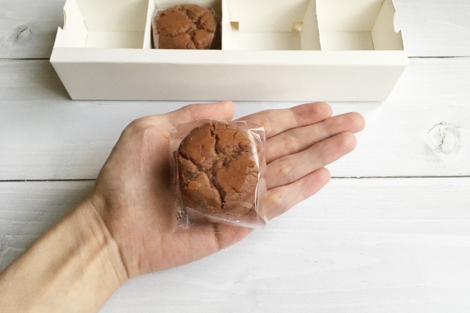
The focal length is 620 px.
How wide do my fingers need to spread to hold the clear plastic wrapper at pixel (218,172)? Round it.
6 cm
